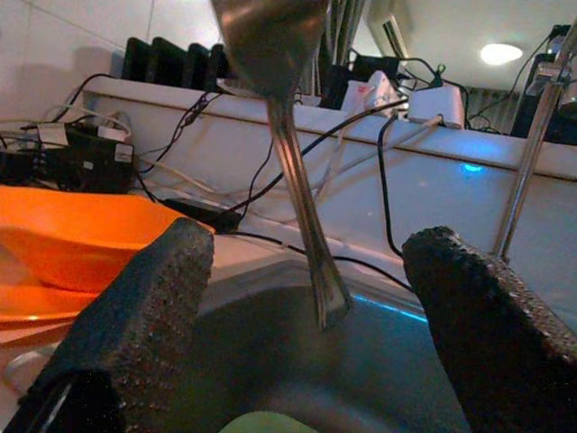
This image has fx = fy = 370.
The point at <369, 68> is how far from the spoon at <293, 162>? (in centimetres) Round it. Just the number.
57
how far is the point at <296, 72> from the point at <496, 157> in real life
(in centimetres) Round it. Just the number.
45
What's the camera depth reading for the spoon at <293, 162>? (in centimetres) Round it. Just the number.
10
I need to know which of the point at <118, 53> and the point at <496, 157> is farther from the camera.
point at <118, 53>
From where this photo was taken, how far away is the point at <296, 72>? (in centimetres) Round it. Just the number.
9
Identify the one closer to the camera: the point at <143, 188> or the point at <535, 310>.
point at <535, 310>
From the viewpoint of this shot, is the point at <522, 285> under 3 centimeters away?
Nope
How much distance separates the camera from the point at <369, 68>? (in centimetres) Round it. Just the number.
61
